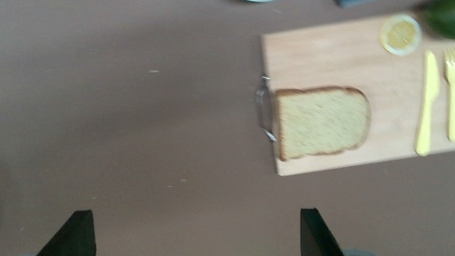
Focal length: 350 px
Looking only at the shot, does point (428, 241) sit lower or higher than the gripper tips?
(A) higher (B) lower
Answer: B
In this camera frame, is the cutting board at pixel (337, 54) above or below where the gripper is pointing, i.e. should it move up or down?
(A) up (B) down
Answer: A
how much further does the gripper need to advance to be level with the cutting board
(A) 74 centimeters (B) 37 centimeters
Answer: B
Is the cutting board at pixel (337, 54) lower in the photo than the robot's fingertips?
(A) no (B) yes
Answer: A
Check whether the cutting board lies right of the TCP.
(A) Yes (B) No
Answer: A
